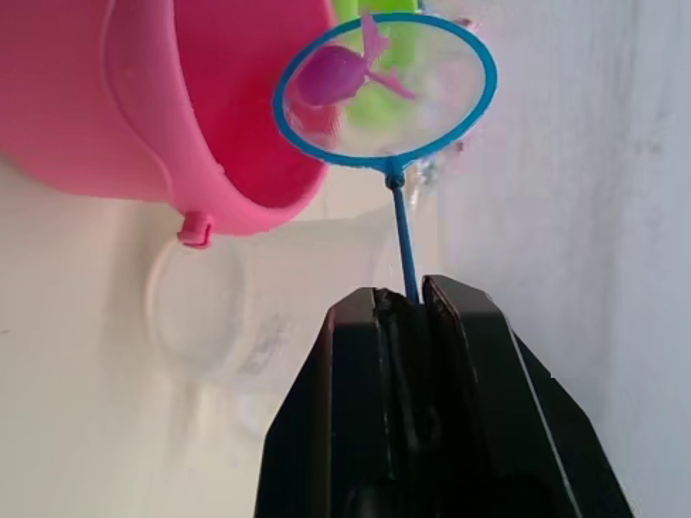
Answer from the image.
The z-distance from the camera to the point at column 568, row 207 is 0.689 m.
The z-distance from the camera to the point at column 26, row 177 is 0.196 m.
The z-distance from the camera to the point at column 419, row 309 is 0.082 m.
The z-distance from the camera to the tiny magenta plastic fish at column 336, row 71 is 0.178 m.
The z-distance from the camera to the point at column 95, row 9 is 0.138 m.
